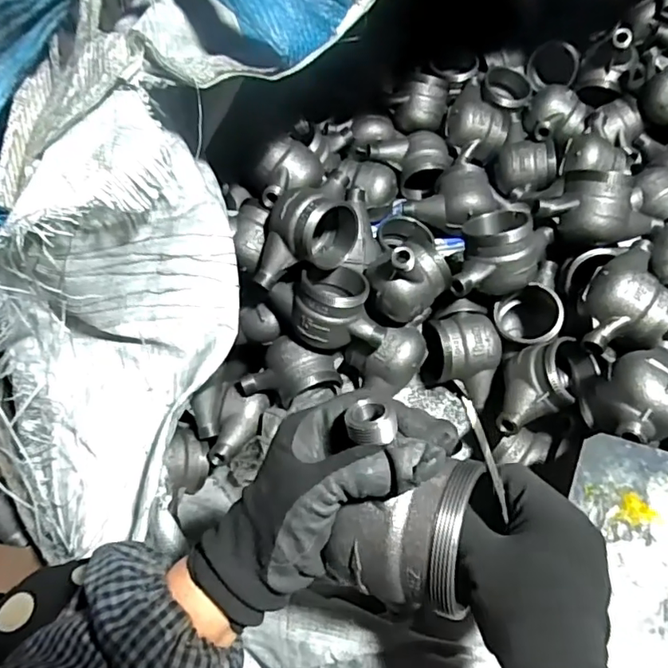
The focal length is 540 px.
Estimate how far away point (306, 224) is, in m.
0.577
